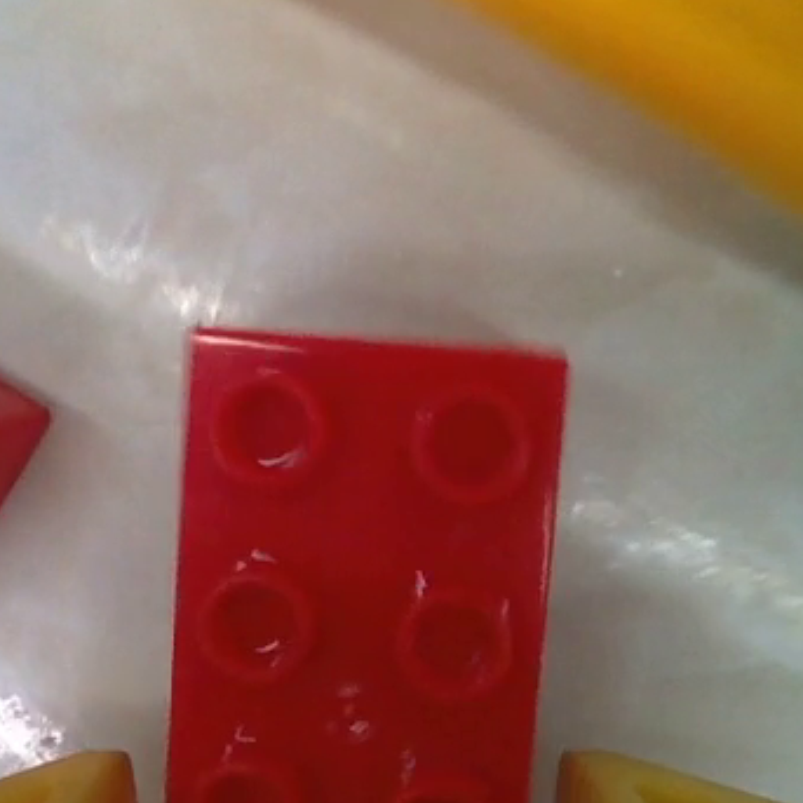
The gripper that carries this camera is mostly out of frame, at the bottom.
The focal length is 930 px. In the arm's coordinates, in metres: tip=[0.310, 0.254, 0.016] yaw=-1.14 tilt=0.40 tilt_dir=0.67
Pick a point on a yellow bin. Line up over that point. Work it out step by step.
Yellow bin: pixel (693, 17)
Spot straight below the gripper: (347, 798)
Error right in the image ≈ 0.024 m
Error up in the image ≈ 0.065 m
Image right, in the arm's axes = (cos(yaw), sin(yaw)) = (cos(-1.14), sin(-1.14)) = (0.418, -0.909)
Image up, in the arm's axes = (-sin(yaw), cos(yaw)) = (0.909, 0.418)
Move = error right × image right + error up × image up = 0.024 × (0.418, -0.909) + 0.065 × (0.909, 0.418) = (0.069, 0.005) m
Goal = tip + move = (0.310, 0.254) + (0.069, 0.005) = (0.379, 0.259) m
Length of the move = √(0.069² + 0.005²) = 0.069 m
Lined up before moving (within 0.02 m)? 0.069 ≥ 0.02, so no
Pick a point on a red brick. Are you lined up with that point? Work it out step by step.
Red brick: pixel (365, 604)
Spot straight below the gripper: (347, 798)
Error right in the image ≈ 0.002 m
Error up in the image ≈ 0.023 m
Image right, in the arm's axes = (cos(yaw), sin(yaw)) = (cos(-1.14), sin(-1.14)) = (0.418, -0.909)
Image up, in the arm's axes = (-sin(yaw), cos(yaw)) = (0.909, 0.418)
Move = error right × image right + error up × image up = 0.002 × (0.418, -0.909) + 0.023 × (0.909, 0.418) = (0.022, 0.008) m
Goal = tip + move = (0.310, 0.254) + (0.022, 0.008) = (0.332, 0.262) m
Length of the move = √(0.022² + 0.008²) = 0.023 m
Lined up (within 0.02 m)? 0.023 ≥ 0.02, so no
